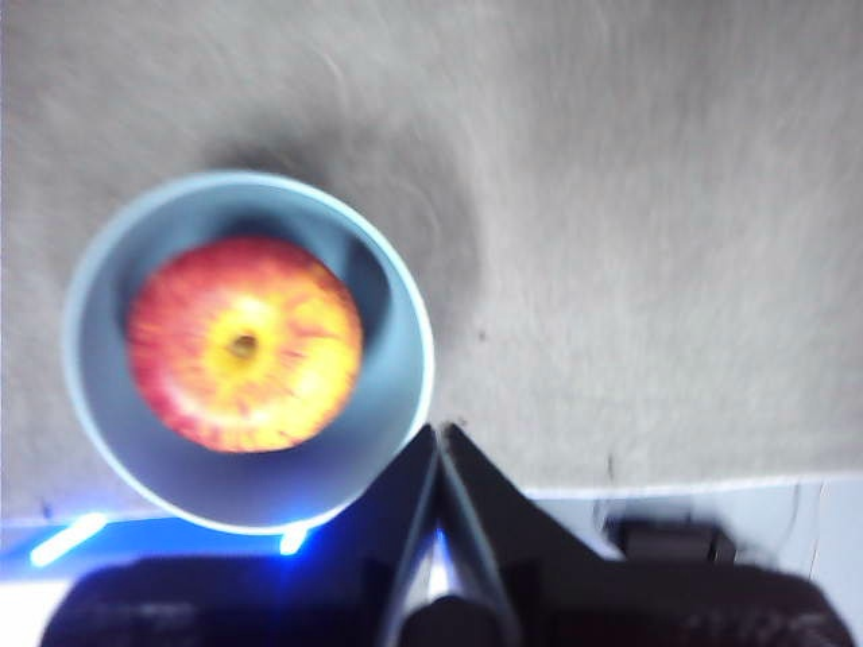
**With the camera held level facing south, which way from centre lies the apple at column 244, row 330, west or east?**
east

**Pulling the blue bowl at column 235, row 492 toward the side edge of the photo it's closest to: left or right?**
left

